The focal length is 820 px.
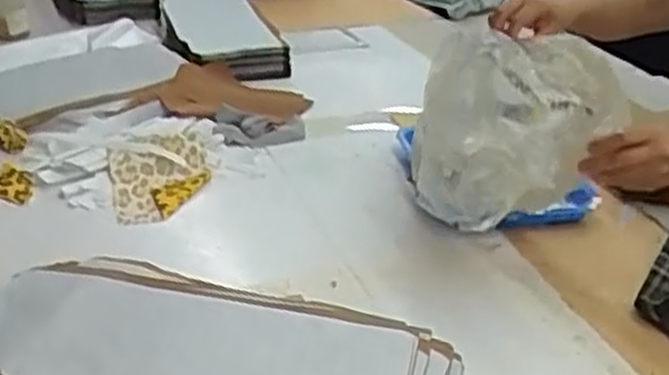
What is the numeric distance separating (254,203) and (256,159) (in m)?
0.095

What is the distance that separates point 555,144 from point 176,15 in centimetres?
97.4

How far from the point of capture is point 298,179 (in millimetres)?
1166

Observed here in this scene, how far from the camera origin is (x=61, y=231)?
39.10 inches

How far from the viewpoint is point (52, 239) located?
3.197 feet

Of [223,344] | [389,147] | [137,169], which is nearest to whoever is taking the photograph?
[223,344]

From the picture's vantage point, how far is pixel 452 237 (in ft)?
3.276

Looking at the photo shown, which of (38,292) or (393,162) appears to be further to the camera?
(393,162)

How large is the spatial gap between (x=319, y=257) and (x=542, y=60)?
0.338 meters

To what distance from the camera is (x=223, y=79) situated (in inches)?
53.60

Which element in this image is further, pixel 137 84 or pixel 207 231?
pixel 137 84

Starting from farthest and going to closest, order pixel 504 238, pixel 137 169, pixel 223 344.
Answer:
1. pixel 137 169
2. pixel 504 238
3. pixel 223 344

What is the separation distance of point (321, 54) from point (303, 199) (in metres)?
0.557

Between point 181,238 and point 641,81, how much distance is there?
78.5 cm

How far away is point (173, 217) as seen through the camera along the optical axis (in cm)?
102.8

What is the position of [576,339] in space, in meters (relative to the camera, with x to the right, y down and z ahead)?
(0.246, 0.154, 0.838)

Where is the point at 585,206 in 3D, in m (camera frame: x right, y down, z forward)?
(0.314, 0.024, 1.033)

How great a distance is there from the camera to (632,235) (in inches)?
39.66

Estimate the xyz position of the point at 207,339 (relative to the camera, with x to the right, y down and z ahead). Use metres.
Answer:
(-0.123, 0.147, 0.793)

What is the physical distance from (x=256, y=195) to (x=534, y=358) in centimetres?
45.3

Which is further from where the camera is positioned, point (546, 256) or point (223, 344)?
point (546, 256)

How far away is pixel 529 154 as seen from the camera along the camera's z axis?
2.768ft

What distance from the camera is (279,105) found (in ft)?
4.373
